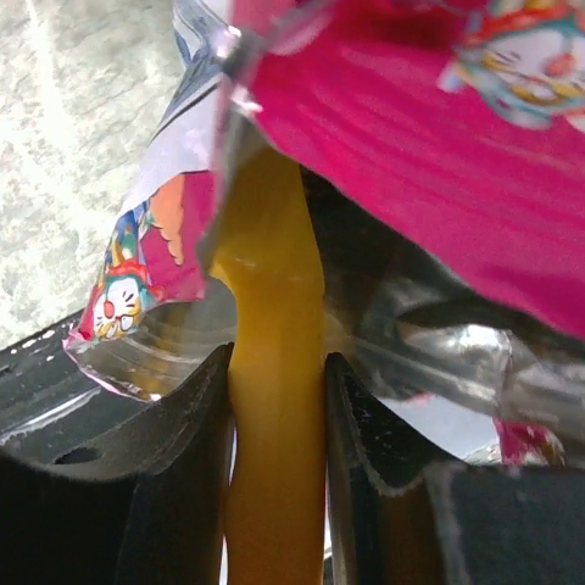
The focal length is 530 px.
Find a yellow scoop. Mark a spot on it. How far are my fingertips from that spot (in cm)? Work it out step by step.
Where the fingertips would meet: pixel (282, 357), depth ≈ 14.9 cm
Yellow scoop: pixel (274, 282), depth ≈ 13.1 cm
Forward = object depth - fingertip depth = 13.1 - 14.9 = -1.8 cm
Right of the fingertips ≈ -0.1 cm
Down from the fingertips ≈ -2.1 cm
Straight-line distance = √(forward² + right² + down²) = √((-1.8)² + (-0.1)² + (-2.1)²) = 2.8 cm
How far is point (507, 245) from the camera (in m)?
0.10
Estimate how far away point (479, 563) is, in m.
0.03
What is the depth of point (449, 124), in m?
0.10
